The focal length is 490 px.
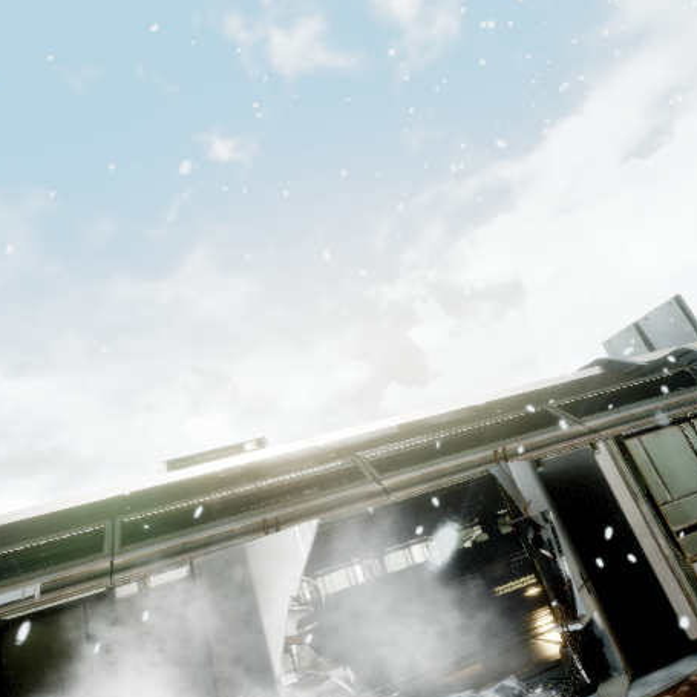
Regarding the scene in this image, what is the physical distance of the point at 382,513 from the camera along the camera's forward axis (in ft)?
43.9

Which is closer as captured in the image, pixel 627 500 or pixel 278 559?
pixel 278 559

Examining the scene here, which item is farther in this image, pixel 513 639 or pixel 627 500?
pixel 513 639

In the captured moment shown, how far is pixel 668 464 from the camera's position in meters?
7.51

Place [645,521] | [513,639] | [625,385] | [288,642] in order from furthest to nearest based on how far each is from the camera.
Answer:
1. [513,639]
2. [625,385]
3. [645,521]
4. [288,642]

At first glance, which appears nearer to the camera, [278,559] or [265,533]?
[278,559]

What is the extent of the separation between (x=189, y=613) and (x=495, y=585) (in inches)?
413

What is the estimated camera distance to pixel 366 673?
35.1ft

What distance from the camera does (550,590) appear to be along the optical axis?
6513 millimetres

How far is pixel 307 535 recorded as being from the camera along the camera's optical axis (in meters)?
5.16

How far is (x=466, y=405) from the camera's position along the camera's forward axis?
35.4ft

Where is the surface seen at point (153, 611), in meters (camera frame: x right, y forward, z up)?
(-2.18, 5.11, -2.97)

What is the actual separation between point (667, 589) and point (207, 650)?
19.7 ft

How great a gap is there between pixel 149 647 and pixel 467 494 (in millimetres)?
11077

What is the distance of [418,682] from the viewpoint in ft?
30.9

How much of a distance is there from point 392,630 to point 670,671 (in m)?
8.33

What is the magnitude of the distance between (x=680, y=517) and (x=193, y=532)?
667 centimetres

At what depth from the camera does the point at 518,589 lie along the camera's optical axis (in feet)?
43.7

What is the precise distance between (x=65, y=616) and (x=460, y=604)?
39.2ft

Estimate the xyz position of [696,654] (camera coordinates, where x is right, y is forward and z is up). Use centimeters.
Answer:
(413, 608, -372)

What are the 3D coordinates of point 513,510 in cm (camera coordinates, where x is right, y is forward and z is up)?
(225, 690, -229)

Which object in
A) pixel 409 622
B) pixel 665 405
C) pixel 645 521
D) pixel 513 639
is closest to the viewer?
pixel 645 521

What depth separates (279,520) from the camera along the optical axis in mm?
6163
